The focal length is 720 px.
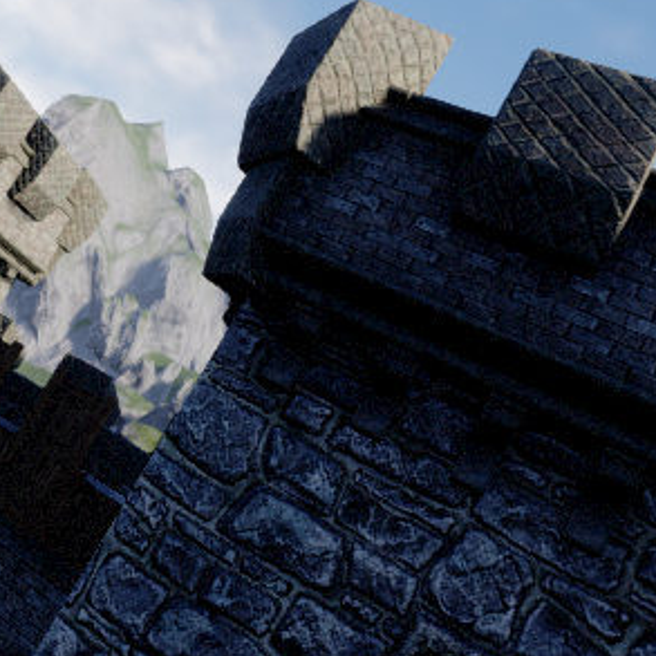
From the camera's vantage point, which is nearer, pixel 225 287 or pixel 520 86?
pixel 520 86

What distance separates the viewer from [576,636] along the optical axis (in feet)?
21.0

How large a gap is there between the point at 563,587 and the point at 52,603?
262 inches

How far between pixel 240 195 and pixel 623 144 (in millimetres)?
3715

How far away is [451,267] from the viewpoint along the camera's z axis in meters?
7.05

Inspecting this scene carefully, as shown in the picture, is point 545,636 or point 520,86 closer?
point 545,636

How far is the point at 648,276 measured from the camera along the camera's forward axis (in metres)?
6.85

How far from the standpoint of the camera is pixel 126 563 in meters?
6.87

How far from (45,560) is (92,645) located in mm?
3515

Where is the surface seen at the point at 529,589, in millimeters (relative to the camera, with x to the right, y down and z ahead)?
(1648, 2219, 6540)

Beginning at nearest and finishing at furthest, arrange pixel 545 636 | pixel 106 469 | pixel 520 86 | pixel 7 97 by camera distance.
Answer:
pixel 545 636
pixel 520 86
pixel 106 469
pixel 7 97

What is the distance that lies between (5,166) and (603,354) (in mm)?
14568

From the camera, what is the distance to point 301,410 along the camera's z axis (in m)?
7.22

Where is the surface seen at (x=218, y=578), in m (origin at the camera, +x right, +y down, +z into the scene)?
(-1.08, 2.36, 6.76)

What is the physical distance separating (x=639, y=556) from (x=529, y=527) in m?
0.86

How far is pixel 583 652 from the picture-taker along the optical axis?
6.36 m

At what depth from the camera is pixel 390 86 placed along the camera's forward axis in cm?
782

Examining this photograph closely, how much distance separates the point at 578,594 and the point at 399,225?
3607 millimetres

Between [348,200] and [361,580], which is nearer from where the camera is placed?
[361,580]

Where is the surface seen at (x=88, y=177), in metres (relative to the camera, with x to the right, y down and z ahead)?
(-6.93, -4.33, 19.60)

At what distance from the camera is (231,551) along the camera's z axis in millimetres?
6832

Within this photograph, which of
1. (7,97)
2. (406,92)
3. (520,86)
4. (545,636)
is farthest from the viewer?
(7,97)

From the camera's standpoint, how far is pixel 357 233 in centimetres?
726
